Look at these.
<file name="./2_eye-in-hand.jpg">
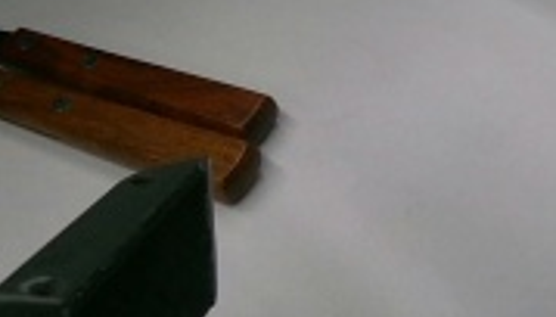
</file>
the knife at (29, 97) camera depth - 21 centimetres
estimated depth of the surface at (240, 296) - 16 centimetres
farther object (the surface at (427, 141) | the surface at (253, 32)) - the surface at (253, 32)
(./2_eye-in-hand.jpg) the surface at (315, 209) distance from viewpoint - 17 centimetres
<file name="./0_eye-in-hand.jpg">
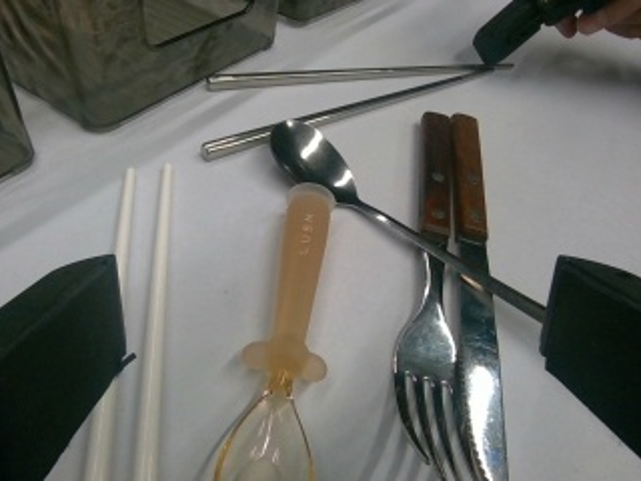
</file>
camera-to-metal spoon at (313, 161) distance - 20 centimetres
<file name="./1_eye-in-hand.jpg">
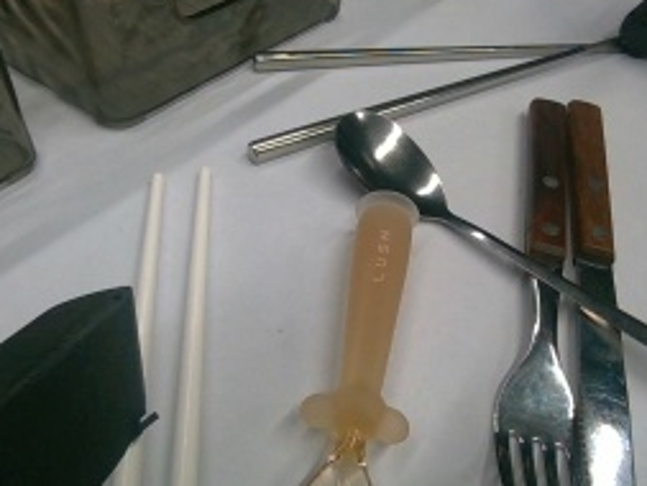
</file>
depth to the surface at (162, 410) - 14 centimetres
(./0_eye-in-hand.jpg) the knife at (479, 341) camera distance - 16 centimetres
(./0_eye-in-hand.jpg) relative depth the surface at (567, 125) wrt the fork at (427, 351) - 14 centimetres
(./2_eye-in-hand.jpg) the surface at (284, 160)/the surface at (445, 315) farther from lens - the surface at (284, 160)
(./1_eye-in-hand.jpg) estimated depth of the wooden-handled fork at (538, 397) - 15 centimetres
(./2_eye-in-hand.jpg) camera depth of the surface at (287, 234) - 17 centimetres
